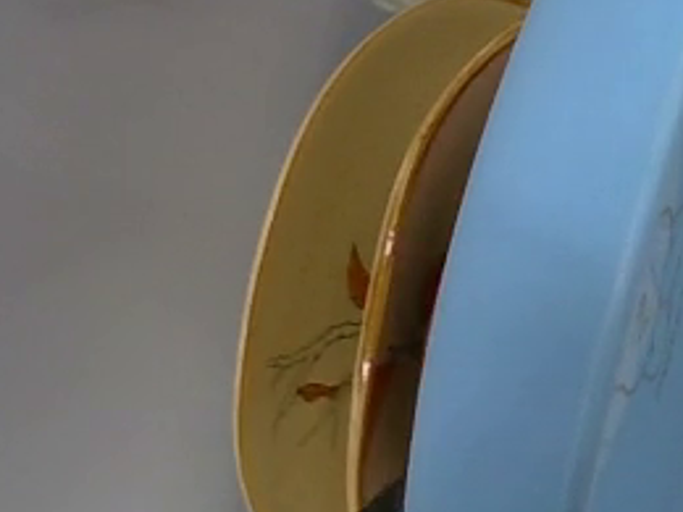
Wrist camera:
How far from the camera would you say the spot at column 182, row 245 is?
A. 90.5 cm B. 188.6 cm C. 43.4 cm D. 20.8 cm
C.
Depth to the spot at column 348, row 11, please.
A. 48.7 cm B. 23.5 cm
A.
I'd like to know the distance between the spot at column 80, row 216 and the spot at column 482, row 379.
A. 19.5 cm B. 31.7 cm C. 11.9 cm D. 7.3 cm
B.
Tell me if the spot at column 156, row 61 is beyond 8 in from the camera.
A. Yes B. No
A.
